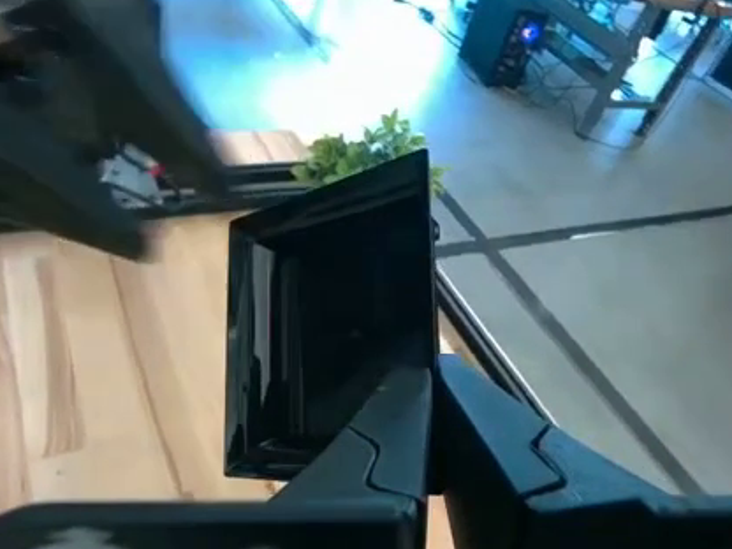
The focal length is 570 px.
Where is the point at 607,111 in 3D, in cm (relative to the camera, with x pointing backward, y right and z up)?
(-370.7, 158.5, 106.5)

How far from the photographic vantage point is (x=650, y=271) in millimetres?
2509

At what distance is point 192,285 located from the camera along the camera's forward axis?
0.639 metres

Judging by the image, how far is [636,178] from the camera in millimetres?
3172

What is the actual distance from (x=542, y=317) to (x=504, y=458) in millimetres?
2123

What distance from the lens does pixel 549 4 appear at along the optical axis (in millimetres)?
3344

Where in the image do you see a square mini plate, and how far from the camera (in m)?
(335, 333), 0.148 m

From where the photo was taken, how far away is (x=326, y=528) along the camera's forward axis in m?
0.035

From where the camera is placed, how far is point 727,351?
2.225 m

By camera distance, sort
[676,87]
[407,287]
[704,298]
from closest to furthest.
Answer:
1. [407,287]
2. [704,298]
3. [676,87]

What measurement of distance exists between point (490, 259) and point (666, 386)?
78.9 centimetres

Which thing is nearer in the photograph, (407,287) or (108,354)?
(407,287)

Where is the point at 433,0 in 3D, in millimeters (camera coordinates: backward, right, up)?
(-4311, 510, 2048)

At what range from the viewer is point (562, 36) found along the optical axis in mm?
3528

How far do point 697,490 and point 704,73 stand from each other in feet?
13.406

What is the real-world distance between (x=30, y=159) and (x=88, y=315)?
19.62 inches

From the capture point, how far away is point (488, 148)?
297.9 centimetres

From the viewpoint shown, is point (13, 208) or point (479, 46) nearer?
point (13, 208)
